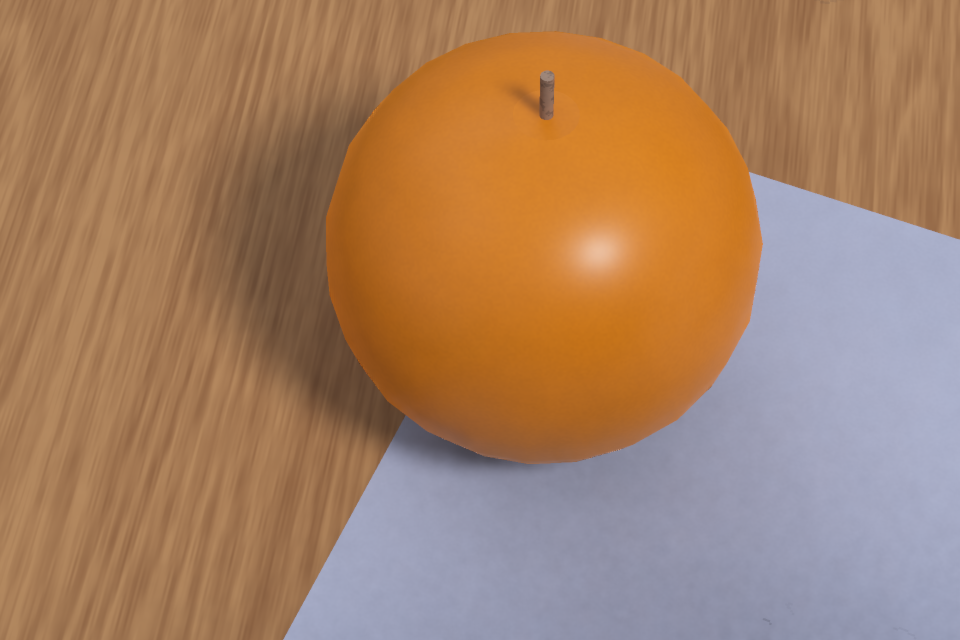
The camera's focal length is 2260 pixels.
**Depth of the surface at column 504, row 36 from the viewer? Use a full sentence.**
The distance between the lens and the surface at column 504, row 36 is 426 mm.

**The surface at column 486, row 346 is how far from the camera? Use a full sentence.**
The camera is separated from the surface at column 486, row 346 by 397 mm.

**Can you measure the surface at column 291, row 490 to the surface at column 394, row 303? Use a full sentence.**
The direct distance between the surface at column 291, row 490 and the surface at column 394, row 303 works out to 60 mm.

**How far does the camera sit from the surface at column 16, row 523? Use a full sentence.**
The surface at column 16, row 523 sits 442 mm from the camera.

